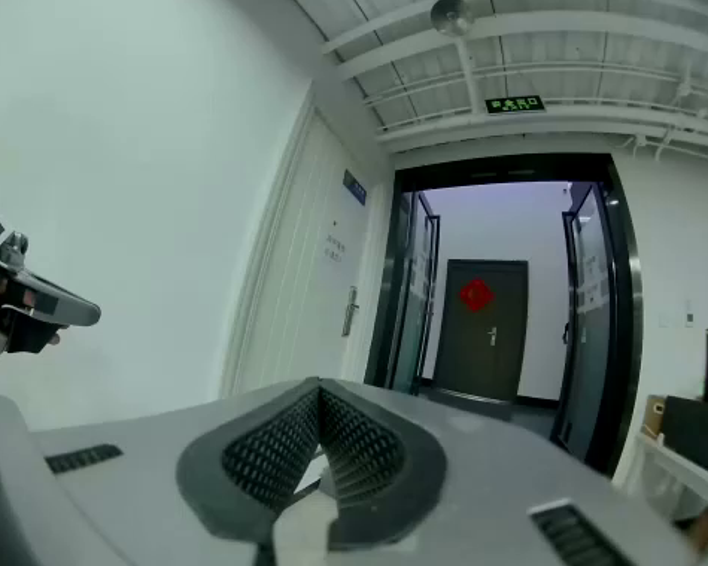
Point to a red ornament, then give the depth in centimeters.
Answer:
(477, 292), 388.8 centimeters

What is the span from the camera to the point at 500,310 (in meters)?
3.632

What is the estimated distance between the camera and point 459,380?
145.12 inches

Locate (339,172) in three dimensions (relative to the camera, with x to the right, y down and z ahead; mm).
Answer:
(-82, -704, 1333)

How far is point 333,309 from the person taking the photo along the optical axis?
136.3 cm

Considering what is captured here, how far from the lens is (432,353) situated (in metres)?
4.034

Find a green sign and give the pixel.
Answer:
[517,103]

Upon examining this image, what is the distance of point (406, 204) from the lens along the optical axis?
6.923 ft

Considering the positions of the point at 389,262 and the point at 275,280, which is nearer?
the point at 275,280

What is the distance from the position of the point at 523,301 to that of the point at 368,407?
14.603ft

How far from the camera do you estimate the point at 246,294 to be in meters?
0.795

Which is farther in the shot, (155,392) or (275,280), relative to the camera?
(275,280)

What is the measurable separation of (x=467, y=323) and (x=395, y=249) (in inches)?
108.06

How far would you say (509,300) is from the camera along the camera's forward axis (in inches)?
141.32

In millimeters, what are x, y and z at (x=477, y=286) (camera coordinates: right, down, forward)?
(2236, 79, 3907)

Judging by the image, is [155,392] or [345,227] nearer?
[155,392]

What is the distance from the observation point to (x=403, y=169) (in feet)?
6.792

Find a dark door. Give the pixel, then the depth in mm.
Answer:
(483, 338), 3667 mm

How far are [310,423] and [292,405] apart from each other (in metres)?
0.020

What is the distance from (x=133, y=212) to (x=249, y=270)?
447mm
